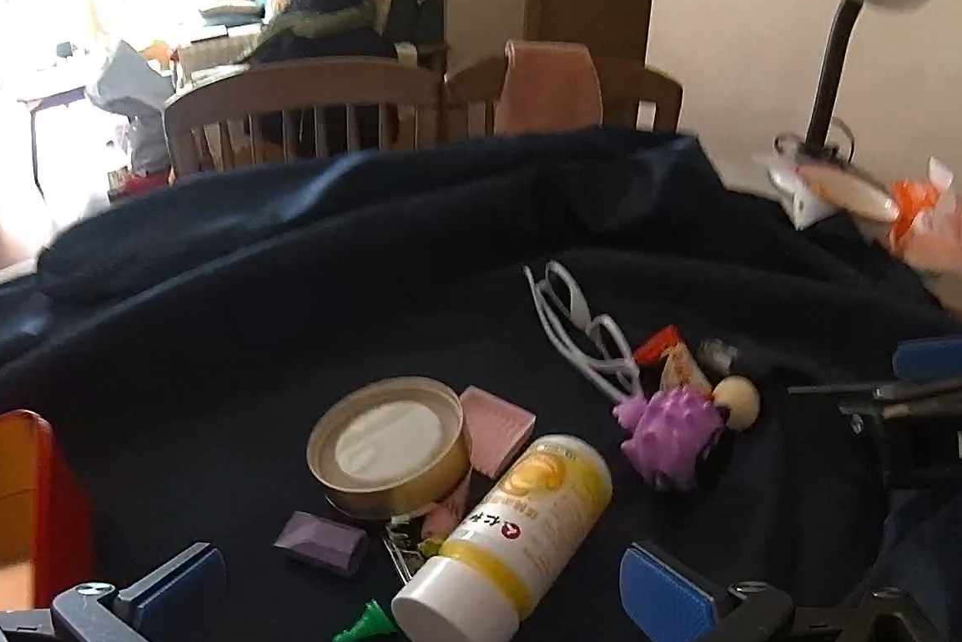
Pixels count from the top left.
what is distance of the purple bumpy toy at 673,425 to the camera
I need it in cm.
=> 28.2
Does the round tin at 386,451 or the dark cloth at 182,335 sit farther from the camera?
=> dark cloth
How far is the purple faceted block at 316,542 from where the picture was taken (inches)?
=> 10.5
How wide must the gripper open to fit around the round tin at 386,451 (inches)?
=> 3.0
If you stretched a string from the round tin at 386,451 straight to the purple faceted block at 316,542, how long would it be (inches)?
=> 2.1
